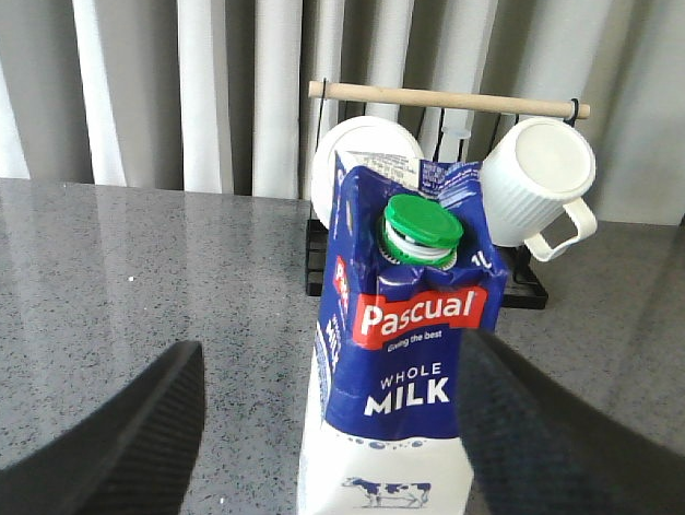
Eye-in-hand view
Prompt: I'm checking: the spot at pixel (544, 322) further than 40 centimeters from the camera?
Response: Yes.

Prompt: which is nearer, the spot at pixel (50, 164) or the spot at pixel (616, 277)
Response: The spot at pixel (616, 277).

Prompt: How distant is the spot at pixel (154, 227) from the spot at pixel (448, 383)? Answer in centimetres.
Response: 44.2 centimeters.

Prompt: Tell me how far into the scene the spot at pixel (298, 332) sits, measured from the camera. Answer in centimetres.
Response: 43.9 centimeters.

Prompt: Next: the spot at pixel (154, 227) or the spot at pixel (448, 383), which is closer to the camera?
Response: The spot at pixel (448, 383).

